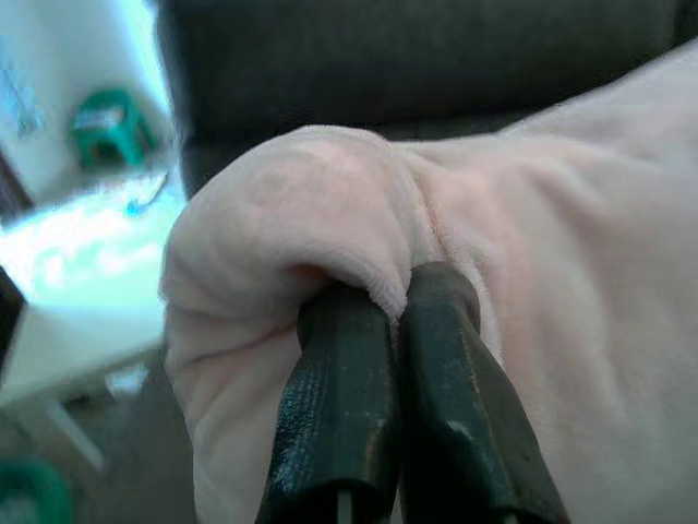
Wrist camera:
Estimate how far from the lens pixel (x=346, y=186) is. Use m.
0.082 metres
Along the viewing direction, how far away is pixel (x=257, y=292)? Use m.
0.085 metres
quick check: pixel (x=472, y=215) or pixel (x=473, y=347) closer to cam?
pixel (x=473, y=347)
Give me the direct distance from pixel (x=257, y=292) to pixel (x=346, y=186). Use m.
0.026 metres
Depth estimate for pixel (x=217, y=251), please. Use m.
0.082 metres
